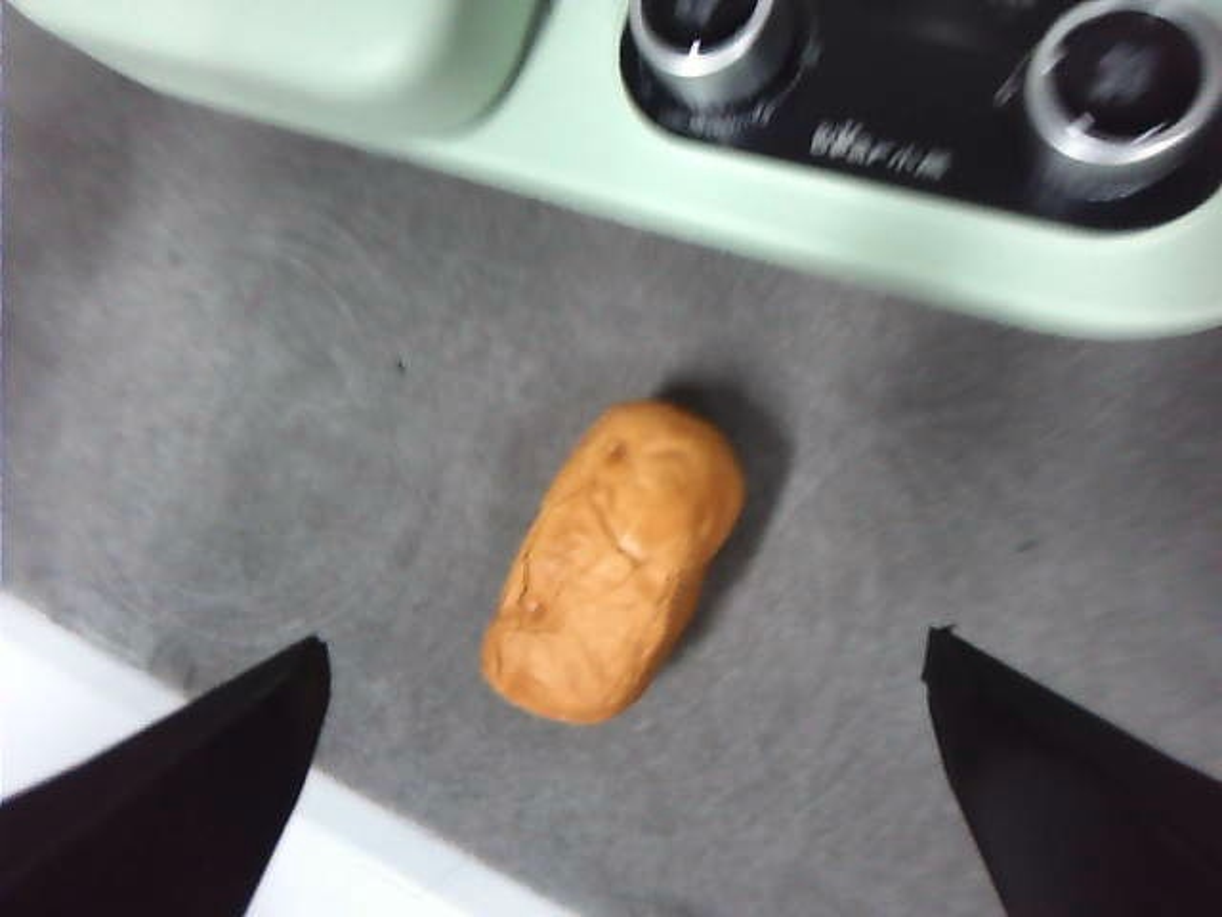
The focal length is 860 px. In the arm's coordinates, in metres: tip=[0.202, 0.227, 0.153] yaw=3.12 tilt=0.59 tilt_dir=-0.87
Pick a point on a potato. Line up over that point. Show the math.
Potato: pixel (615, 558)
Where the gripper would land: (816, 587)
Offset right in the image ≈ -0.039 m
Offset up in the image ≈ 0.009 m
Image right, in the arm's axes = (cos(yaw), sin(yaw)) = (cos(3.12), sin(3.12)) = (-1.000, 0.022)
Image up, in the arm's axes = (-sin(yaw), cos(yaw)) = (-0.022, -1.000)
Move = offset right × image right + offset up × image up = -0.039 × (-1.000, 0.022) + 0.009 × (-0.022, -1.000) = (0.039, -0.010) m
New position = tip + move = (0.202, 0.227) + (0.039, -0.010) = (0.241, 0.217) m
Length of the move = √(0.039² + (-0.010)²) = 0.040 m
Lined up already (within 0.02 m)? 0.040 ≥ 0.02, so no
